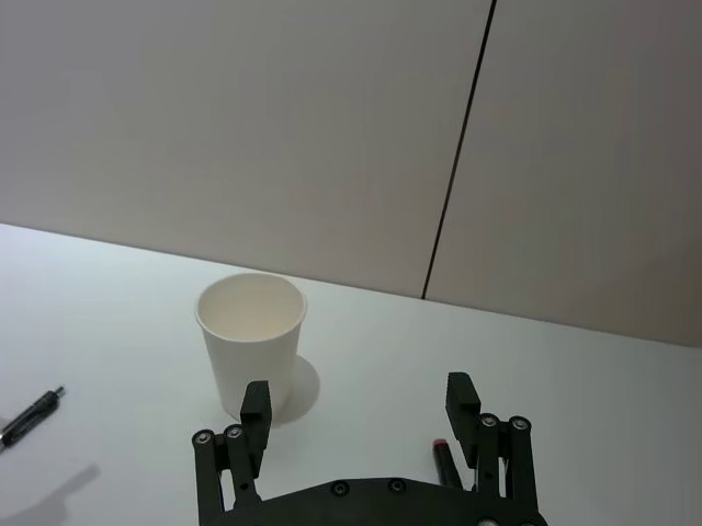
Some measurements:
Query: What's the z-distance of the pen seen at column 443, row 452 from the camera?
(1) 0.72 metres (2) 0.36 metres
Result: 2
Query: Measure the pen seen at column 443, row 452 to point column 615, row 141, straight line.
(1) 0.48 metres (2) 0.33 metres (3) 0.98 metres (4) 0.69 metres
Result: 2
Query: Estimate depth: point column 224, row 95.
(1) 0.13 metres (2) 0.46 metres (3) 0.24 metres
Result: 2
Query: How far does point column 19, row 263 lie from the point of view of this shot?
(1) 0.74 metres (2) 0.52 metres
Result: 2
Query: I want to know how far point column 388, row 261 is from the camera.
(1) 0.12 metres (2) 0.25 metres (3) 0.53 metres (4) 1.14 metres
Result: 3
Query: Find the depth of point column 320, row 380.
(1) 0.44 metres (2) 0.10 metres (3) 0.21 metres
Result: 1
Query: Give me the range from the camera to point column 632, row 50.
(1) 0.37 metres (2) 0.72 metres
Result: 1
